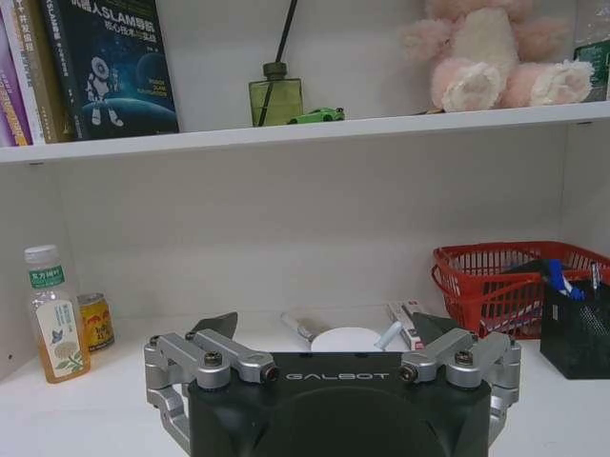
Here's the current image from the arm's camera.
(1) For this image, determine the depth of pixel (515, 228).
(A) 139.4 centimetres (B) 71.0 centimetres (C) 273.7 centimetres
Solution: B
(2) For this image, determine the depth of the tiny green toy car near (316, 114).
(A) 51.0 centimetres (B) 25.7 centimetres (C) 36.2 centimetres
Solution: A
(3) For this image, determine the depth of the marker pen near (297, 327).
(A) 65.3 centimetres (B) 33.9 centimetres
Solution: A
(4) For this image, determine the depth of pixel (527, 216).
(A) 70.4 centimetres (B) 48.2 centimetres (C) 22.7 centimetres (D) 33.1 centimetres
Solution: A
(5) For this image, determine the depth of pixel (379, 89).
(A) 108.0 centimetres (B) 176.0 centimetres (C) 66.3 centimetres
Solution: C
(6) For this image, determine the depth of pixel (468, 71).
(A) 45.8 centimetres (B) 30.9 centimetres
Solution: A
